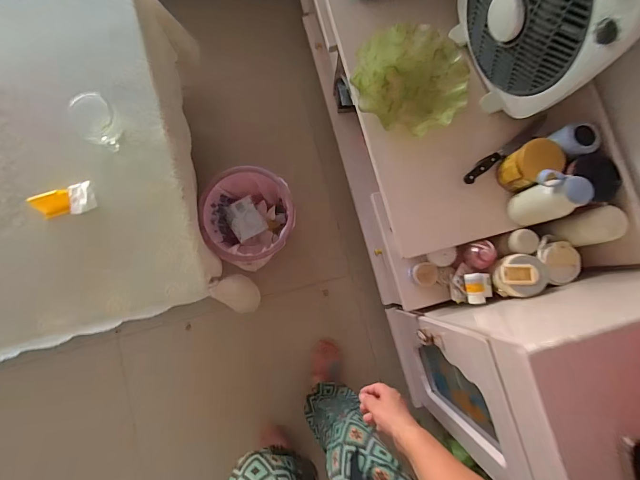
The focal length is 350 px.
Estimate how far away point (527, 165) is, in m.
0.648
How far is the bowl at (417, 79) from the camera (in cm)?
73.7
